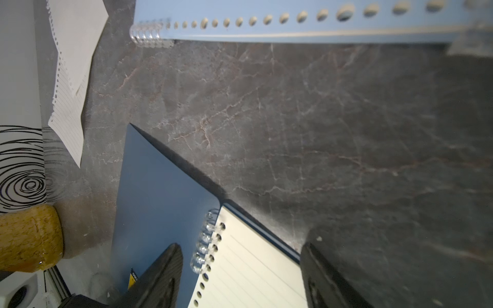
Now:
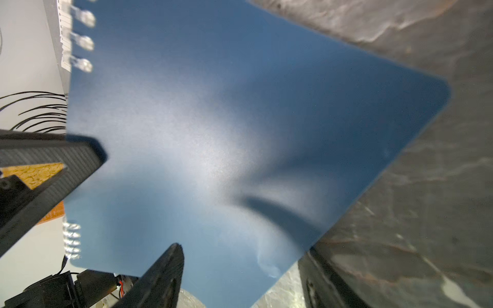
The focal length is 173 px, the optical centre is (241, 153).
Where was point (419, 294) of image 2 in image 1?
out of view
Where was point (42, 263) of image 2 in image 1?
out of view
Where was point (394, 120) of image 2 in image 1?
out of view
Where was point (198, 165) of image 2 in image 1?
out of view
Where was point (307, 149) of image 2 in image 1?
out of view
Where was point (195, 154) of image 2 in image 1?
out of view
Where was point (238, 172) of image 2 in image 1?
out of view
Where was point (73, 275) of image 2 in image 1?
out of view
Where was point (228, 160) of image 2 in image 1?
out of view
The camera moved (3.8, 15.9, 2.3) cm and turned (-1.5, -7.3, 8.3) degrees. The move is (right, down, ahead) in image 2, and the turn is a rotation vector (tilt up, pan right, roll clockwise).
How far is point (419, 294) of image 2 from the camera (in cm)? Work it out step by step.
In image 1: out of view, so can't triangulate
Depth: about 6.7 cm
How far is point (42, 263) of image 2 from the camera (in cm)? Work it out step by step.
In image 1: out of view, so can't triangulate
Depth: about 50.5 cm
